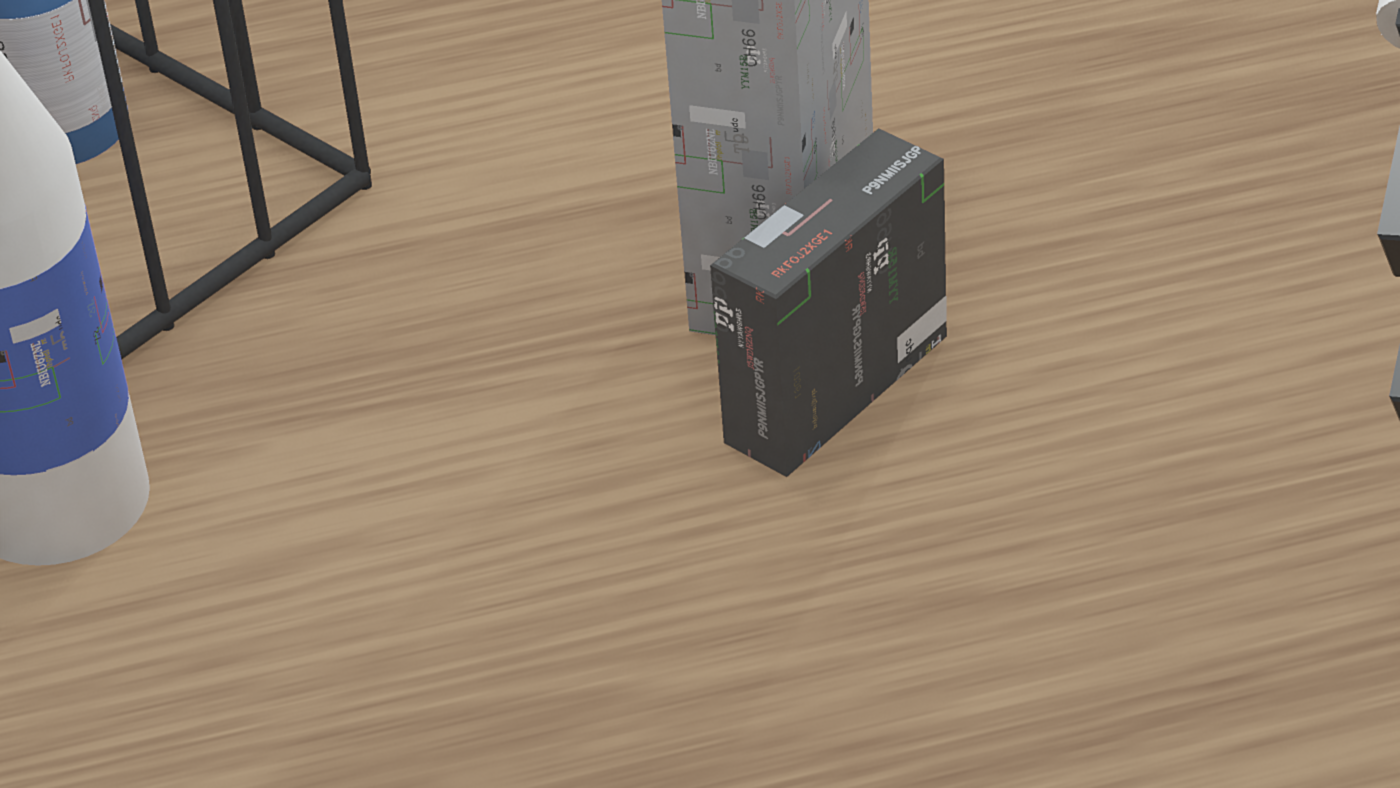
In this image, the depth of the box @ (830,301) is roughly 109 cm.
Pixel (865,220) lies at roughly 109 cm from the camera.
Pixel (865,220) lies at a distance from the box @ (830,301) of about 3 cm.
